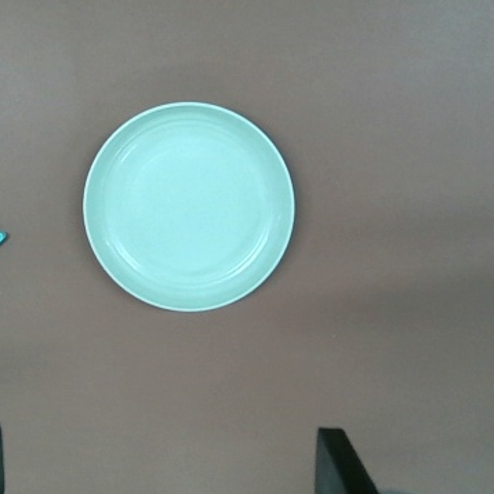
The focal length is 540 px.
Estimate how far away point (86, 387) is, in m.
0.57
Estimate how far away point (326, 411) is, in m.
0.57
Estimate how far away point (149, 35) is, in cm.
49.3
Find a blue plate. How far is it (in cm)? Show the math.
Location: (188, 202)
Edge pixels: (83, 206), (293, 206)
Size in the image = 293 - 83 = 210 px
Real size: about 19.8 cm
Distance from the camera = focal length * real size / size in the image = 540 * 19.8 / 210 = 50.9 cm
